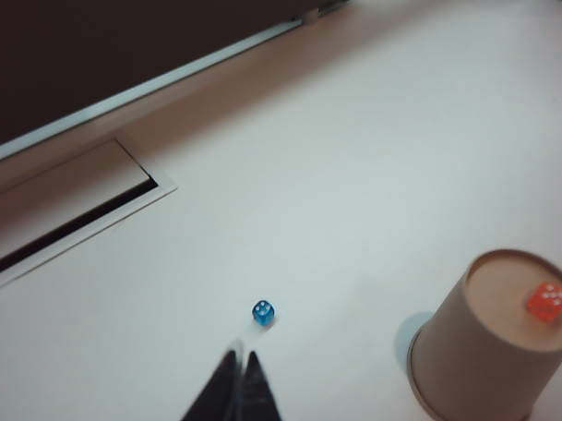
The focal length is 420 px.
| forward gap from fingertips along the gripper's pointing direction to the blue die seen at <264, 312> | 0.147 metres. |
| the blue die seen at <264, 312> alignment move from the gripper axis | 0.003 metres to the left, 0.125 metres down. |
